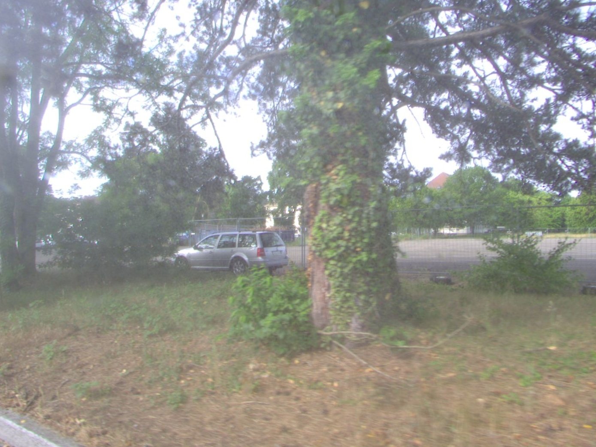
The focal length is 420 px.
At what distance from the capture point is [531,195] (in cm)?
1232

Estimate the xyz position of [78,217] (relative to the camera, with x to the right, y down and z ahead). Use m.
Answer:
(-5.15, -0.13, 10.06)

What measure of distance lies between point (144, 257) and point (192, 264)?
2695 mm

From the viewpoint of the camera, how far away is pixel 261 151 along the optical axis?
13034mm

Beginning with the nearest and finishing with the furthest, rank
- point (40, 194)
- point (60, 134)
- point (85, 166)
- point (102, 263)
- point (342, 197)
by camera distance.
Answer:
point (342, 197), point (40, 194), point (102, 263), point (60, 134), point (85, 166)

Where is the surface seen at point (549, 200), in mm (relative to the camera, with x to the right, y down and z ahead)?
(7407, -640, 12234)

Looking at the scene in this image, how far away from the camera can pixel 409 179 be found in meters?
13.7

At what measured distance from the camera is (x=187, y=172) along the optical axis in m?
11.6

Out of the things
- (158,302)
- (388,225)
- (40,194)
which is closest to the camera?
(388,225)

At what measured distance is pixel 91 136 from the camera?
494 inches

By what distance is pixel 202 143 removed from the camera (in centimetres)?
1017

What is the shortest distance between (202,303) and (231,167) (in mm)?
6308

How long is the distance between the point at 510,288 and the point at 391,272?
5722mm

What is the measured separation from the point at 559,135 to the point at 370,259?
23.9 ft

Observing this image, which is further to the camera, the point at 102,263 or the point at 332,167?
the point at 102,263

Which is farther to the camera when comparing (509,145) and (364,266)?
(509,145)

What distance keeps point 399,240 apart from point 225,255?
33.1ft

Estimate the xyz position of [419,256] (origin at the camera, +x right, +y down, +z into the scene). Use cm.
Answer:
(675, 177, 2318)

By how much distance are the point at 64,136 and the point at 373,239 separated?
11.4 meters

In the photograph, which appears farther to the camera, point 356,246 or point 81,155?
point 81,155

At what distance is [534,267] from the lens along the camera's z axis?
8804mm

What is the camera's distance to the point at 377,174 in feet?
13.7

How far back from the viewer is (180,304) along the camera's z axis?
6.31 meters
